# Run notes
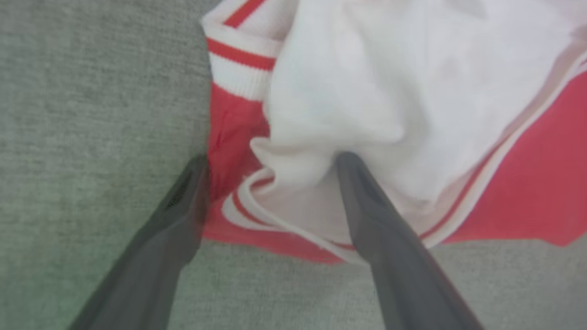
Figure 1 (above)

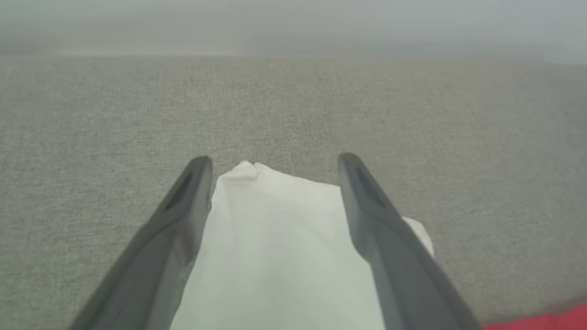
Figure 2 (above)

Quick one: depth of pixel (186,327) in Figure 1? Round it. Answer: approximately 4 inches
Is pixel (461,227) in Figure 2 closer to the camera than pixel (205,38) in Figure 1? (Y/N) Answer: N
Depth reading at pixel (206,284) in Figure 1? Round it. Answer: approximately 4 inches
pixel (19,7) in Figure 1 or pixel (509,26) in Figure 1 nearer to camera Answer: pixel (19,7) in Figure 1
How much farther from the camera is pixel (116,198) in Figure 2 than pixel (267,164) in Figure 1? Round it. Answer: 4 inches
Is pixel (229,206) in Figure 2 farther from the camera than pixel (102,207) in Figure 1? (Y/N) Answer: Y
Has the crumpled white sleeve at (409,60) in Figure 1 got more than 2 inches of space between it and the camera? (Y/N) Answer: Y
